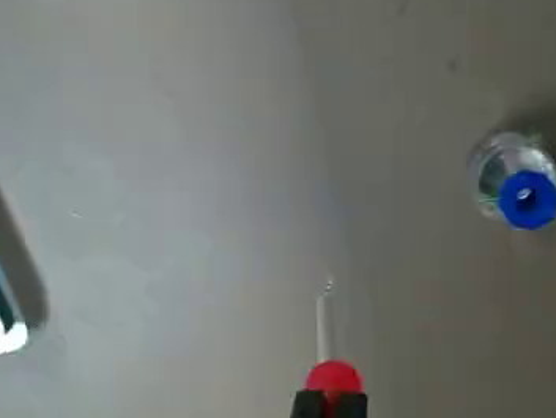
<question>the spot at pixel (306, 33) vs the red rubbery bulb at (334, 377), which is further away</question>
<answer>The spot at pixel (306, 33) is more distant.</answer>
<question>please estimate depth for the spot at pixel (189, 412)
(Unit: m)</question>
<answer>Estimated at 0.559 meters.</answer>
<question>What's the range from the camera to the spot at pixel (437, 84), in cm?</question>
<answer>It's about 43.8 centimeters away.</answer>
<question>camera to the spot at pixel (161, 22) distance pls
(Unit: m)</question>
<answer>Close to 0.466 meters.</answer>
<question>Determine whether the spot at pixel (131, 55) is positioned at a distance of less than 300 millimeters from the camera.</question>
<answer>nope</answer>
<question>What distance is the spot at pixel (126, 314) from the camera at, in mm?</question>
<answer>It's roughly 541 millimeters from the lens.</answer>
